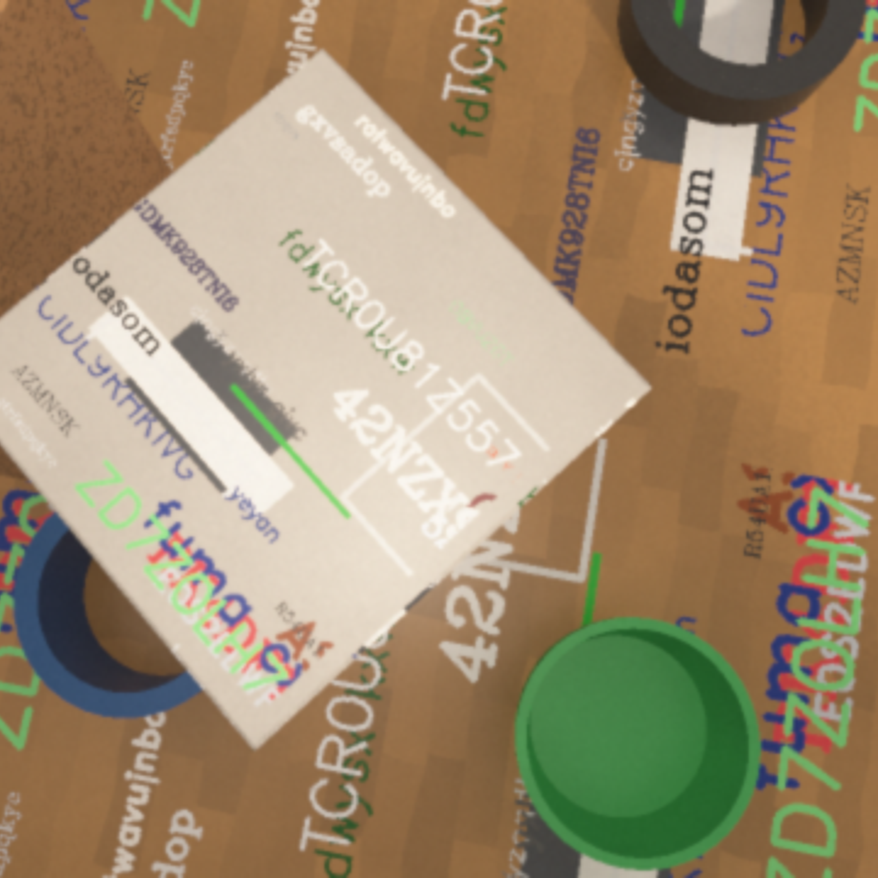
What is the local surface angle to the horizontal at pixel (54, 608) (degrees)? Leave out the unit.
90
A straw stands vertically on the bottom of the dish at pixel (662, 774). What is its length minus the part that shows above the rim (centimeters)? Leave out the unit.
3.1
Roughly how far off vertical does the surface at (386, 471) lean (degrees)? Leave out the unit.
90
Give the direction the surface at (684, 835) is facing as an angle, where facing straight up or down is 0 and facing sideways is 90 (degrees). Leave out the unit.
81
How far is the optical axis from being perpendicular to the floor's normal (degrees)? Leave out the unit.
82
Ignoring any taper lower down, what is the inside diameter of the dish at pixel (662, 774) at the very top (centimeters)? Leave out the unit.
9.0
